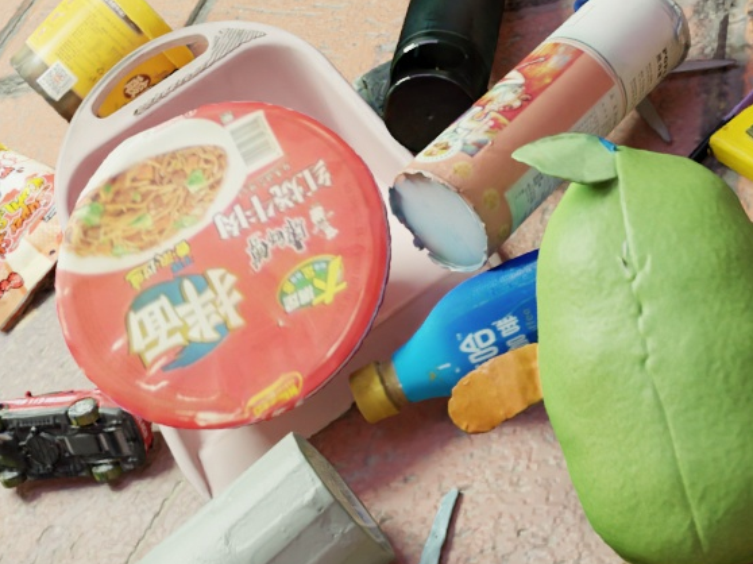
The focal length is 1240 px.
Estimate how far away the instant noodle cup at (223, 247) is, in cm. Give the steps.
Edge pixels: (57, 264), (390, 264)
True span ≈ 19.2 cm
Span in the image = 390 - 57 = 333 px
Depth = focal length * true span / span in the image = 1240 * 19.2 / 333 = 71.5 cm
